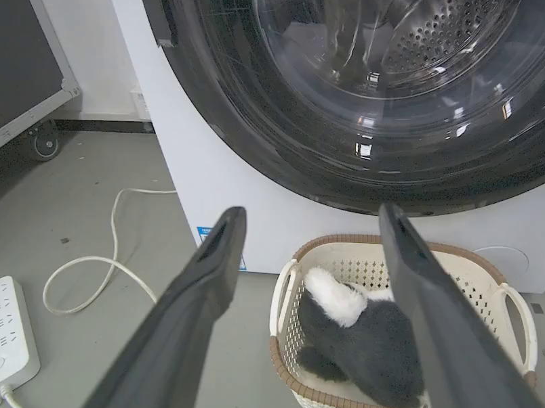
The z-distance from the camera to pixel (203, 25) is 33.9 cm.
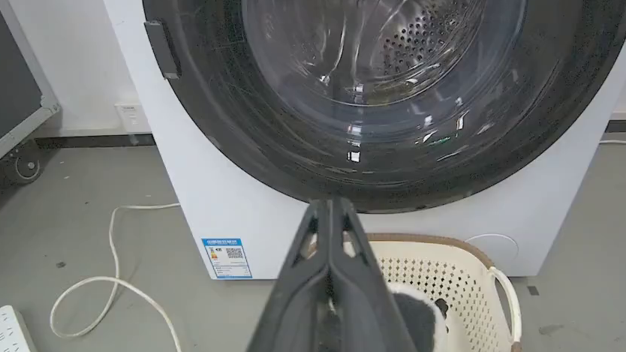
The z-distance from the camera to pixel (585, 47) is 35.7 cm.
